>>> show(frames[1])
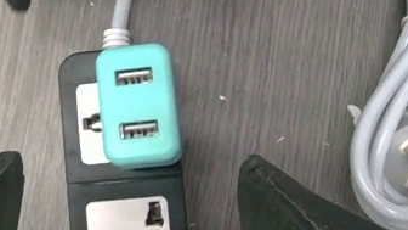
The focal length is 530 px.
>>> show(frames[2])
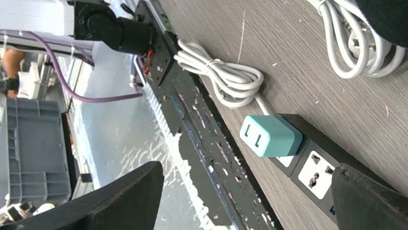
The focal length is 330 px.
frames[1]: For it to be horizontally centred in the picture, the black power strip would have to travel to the right.
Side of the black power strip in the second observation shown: right.
